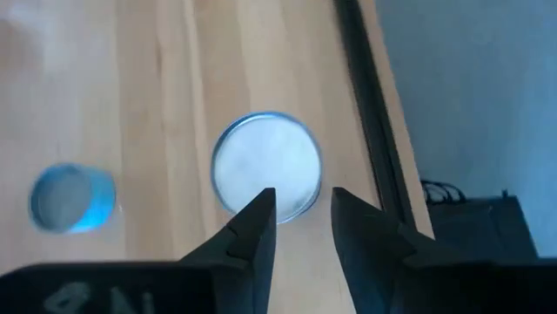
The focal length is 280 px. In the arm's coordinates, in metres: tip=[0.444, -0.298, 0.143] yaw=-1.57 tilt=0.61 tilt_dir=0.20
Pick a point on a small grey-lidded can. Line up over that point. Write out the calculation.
Small grey-lidded can: pixel (265, 153)
Where the gripper would land: (310, 210)
Offset right in the image ~ -0.026 m
Offset up in the image ~ 0.033 m
Image right, in the arm's axes = (cos(yaw), sin(yaw)) = (cos(-1.57), sin(-1.57)) = (0.001, -1.000)
Image up, in the arm's axes = (-sin(yaw), cos(yaw)) = (1.000, 0.001)
Move = offset right * image right + offset up * image up = -0.026 * (0.001, -1.000) + 0.033 * (1.000, 0.001) = (0.033, 0.026) m
New position = tip + move = (0.444, -0.298) + (0.033, 0.026) = (0.477, -0.272) m
Length of the move = sqrt(0.033**2 + 0.026**2) = 0.042 m
Lined up before the move (within 0.02 m)? 0.042 >= 0.02, so no
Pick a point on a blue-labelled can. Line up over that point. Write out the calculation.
Blue-labelled can: pixel (72, 199)
Where the gripper would land: (310, 210)
Offset right in the image ~ -0.225 m
Offset up in the image ~ 0.014 m
Image right, in the arm's axes = (cos(yaw), sin(yaw)) = (cos(-1.57), sin(-1.57)) = (0.001, -1.000)
Image up, in the arm's axes = (-sin(yaw), cos(yaw)) = (1.000, 0.001)
Move = offset right * image right + offset up * image up = -0.225 * (0.001, -1.000) + 0.014 * (1.000, 0.001) = (0.014, 0.225) m
New position = tip + move = (0.444, -0.298) + (0.014, 0.225) = (0.458, -0.073) m
Length of the move = sqrt(0.014**2 + 0.225**2) = 0.225 m
Lined up before the move (within 0.02 m)? 0.225 >= 0.02, so no
